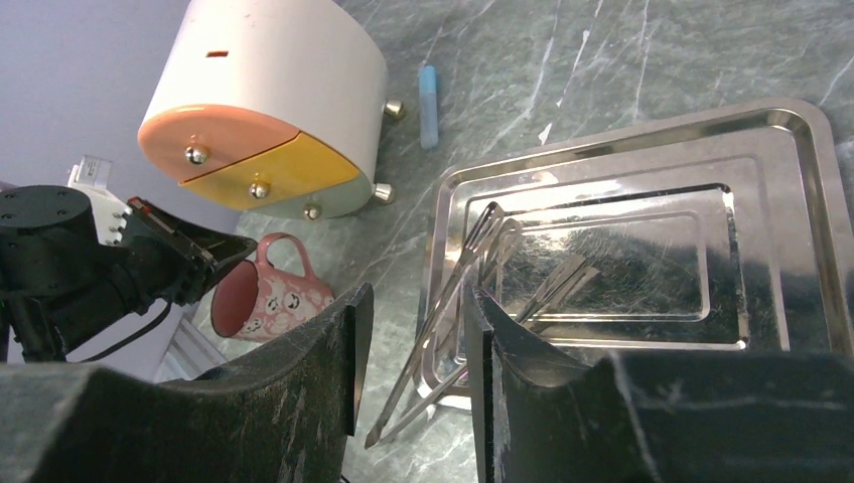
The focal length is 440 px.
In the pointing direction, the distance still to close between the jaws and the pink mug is 172 mm.
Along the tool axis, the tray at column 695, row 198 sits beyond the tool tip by 174 mm.
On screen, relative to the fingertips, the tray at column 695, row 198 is higher.
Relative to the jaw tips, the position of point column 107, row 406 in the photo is lower.
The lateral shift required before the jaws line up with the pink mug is 175 mm left.
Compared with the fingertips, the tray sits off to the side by 219 mm right.
